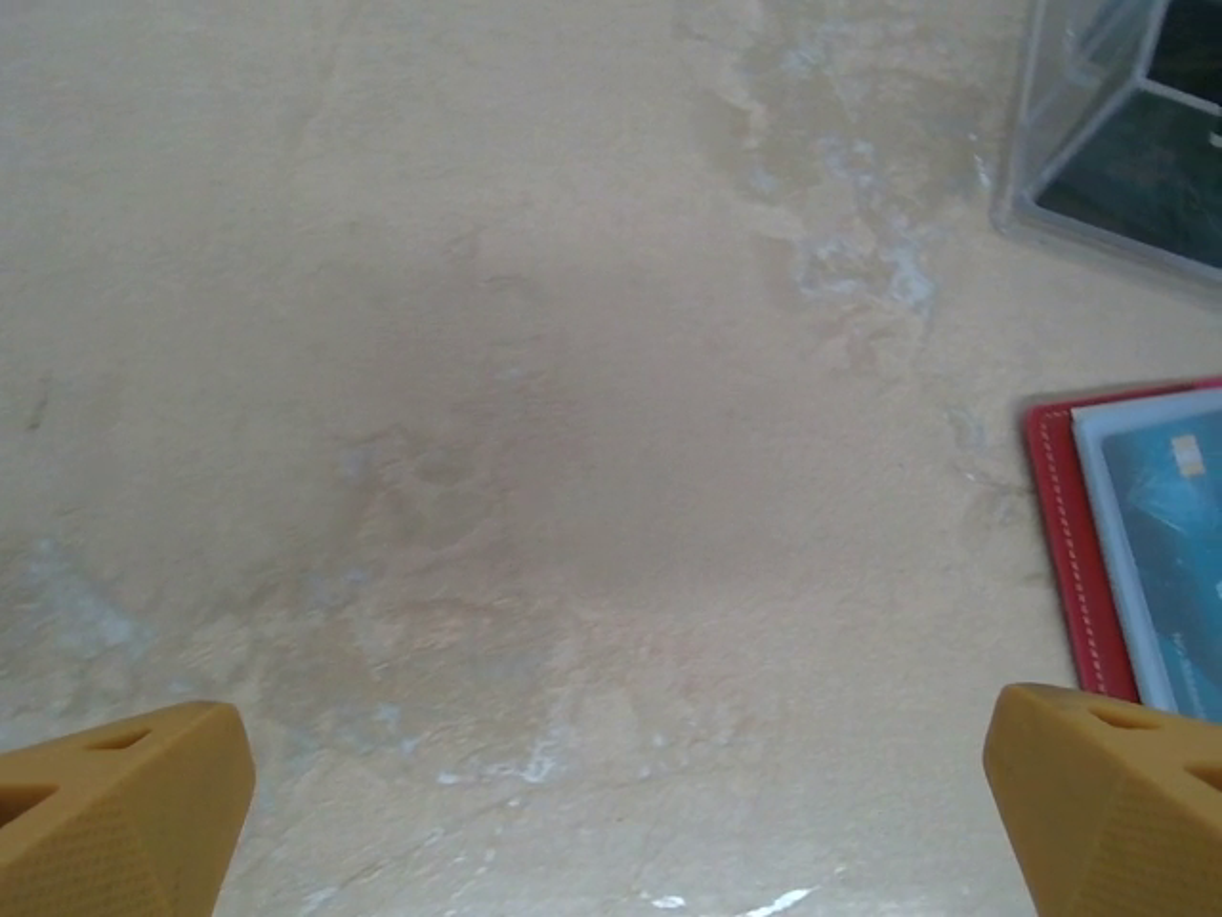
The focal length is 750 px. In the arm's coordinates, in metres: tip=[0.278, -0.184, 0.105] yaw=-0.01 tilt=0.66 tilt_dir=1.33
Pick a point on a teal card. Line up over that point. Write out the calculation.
Teal card: at (1169, 533)
Where the gripper would land: (544, 661)
Gap right in the image: about 0.167 m
Gap up in the image: about 0.033 m
Image right, in the arm's axes = (cos(yaw), sin(yaw)) = (cos(-0.01), sin(-0.01)) = (1.000, -0.010)
Image up, in the arm's axes = (-sin(yaw), cos(yaw)) = (0.010, 1.000)
Move = gap right * image right + gap up * image up = 0.167 * (1.000, -0.010) + 0.033 * (0.010, 1.000) = (0.167, 0.031) m
Goal = tip + move = (0.278, -0.184) + (0.167, 0.031) = (0.445, -0.153) m
Length of the move = sqrt(0.167^2 + 0.031^2) = 0.170 m
Already lined up (within 0.02 m)? 0.170 >= 0.02, so no
